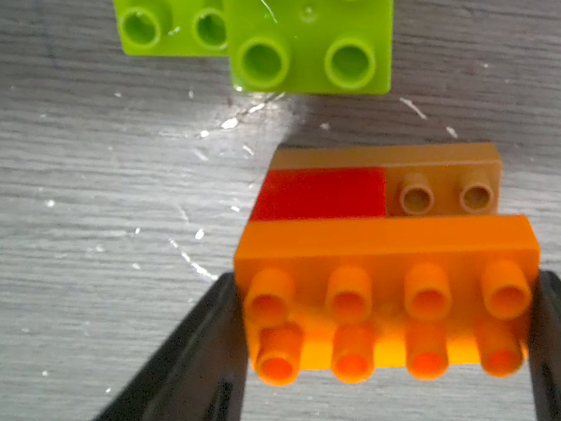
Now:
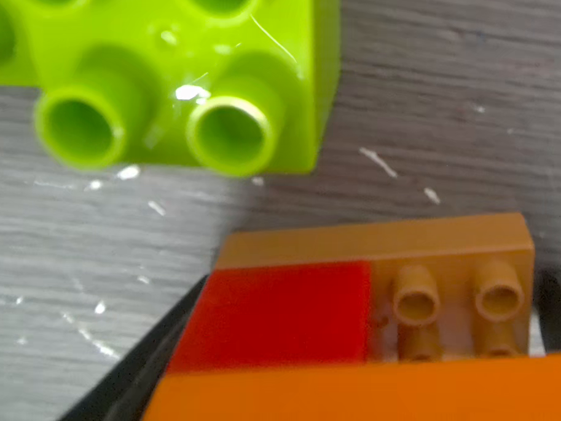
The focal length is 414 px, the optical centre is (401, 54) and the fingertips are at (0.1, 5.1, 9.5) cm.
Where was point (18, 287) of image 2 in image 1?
[137, 219]
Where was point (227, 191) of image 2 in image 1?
[302, 135]
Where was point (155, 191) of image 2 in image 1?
[248, 137]
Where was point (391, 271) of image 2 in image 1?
[400, 175]
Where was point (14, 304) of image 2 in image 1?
[133, 234]
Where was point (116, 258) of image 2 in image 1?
[215, 192]
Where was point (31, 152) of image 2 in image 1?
[159, 110]
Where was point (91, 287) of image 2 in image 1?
[194, 217]
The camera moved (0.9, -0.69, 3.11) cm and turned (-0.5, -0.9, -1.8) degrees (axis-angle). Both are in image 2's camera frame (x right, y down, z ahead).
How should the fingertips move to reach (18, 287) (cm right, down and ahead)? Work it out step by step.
In image 1: (137, 219)
Lens distortion: small
Without the rotation = (137, 219) rotated by (0.5, 0.9, 1.8) degrees = (142, 205)
Disparity in x = 142 - 18 = 124 px
Pixels from centre = 142 - 401 = -259 px
Depth = (focal length * move right - pixels from centre * move ahead) / disparity = (414 * 0.9 - (-259) * 3.11) / 124 = (372.6 - (-805.49)) / 124 = 1178.09 / 124 = 9.5 cm
Right of the camera ≈ -8.8 cm
Down from the camera ≈ 5.0 cm
Offset = (right, down, depth) - fingertips = (-8.8, 5.0, 9.5) - (0.1, 5.1, 9.5) = (-8.9, -0.1, 0.0) cm
Would the fingertips close on that exact spot? no
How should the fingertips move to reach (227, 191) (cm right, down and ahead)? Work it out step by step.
In image 1: (302, 135)
Lens distortion: small
Without the rotation = (302, 135) rotated by (0.5, 0.9, 1.8) degrees = (307, 128)
Disparity in x = 307 - 227 = 80 px
Pixels from centre = 307 - 401 = -94 px
Depth = (focal length * move right - pixels from centre * move ahead) / disparity = (414 * 0.9 - (-94) * 3.11) / 80 = (372.6 - (-292.34)) / 80 = 664.94 / 80 = 8.3 cm
Right of the camera = (x - centre x) * depth / focal length = (227 - 401) * 8.3 / 414 = -3.5 cm
Down from the camera = (y - centre y) * depth / focal length = (191 - 54) * 8.3 / 414 = 2.7 cm
Offset = (right, down, depth) - fingertips = (-3.5, 2.7, 8.3) - (0.1, 5.1, 9.5) = (-3.6, -2.4, -1.2) cm
Would the fingertips close on that exact spot? no
